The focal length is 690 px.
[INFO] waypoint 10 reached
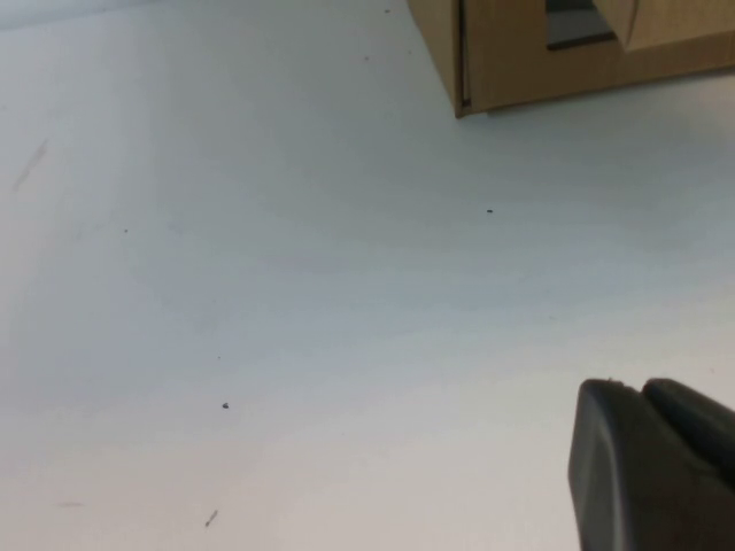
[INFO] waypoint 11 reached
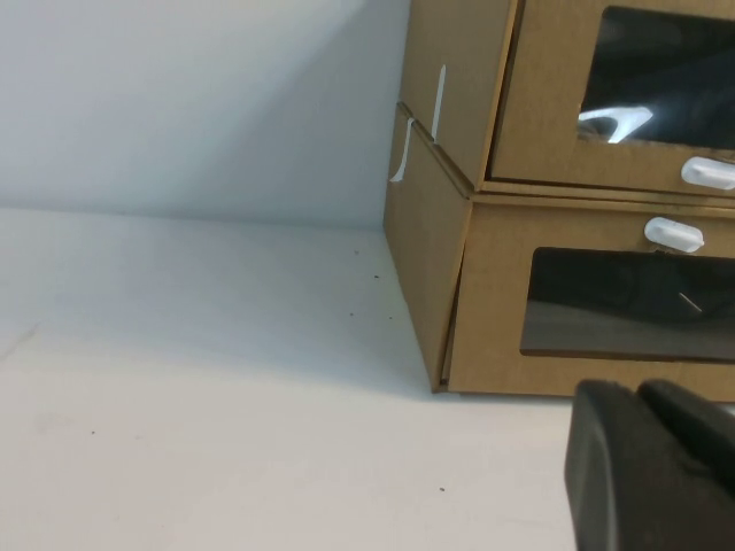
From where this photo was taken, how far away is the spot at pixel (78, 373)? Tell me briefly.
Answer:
45.5 centimeters from the camera.
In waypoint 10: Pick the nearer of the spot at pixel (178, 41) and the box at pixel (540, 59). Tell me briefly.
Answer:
The box at pixel (540, 59) is nearer.
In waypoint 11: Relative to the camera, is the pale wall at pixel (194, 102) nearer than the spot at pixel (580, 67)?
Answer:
no
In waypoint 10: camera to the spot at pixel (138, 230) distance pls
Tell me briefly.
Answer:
Roughly 38.9 centimeters from the viewpoint.
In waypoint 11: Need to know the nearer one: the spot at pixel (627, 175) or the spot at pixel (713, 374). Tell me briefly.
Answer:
The spot at pixel (627, 175) is in front.
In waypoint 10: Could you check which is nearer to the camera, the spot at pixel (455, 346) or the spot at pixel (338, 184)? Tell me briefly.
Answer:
The spot at pixel (455, 346) is the nearer one.
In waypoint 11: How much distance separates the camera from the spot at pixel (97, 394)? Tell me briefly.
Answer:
Depth: 43.6 centimeters.
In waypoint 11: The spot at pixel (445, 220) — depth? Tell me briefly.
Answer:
It's about 46.6 centimeters away.
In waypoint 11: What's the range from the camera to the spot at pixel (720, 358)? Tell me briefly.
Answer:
47.2 centimeters or so.
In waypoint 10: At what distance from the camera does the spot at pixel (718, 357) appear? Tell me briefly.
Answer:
Estimated at 28.6 centimeters.
